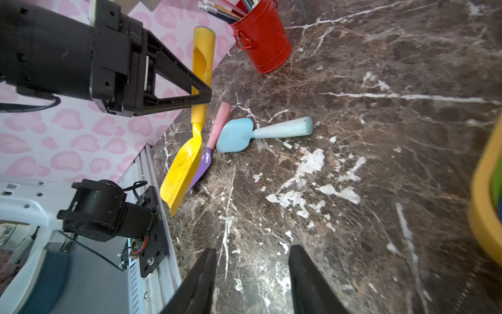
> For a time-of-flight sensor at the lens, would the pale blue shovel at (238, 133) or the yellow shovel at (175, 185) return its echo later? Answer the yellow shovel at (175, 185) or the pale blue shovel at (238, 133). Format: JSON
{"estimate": "the pale blue shovel"}
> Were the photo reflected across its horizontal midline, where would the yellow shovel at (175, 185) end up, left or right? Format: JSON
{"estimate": "left"}
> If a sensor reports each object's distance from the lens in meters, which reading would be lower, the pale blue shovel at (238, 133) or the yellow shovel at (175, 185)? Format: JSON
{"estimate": "the yellow shovel"}
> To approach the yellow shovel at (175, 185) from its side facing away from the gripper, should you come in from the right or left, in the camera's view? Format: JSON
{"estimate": "left"}
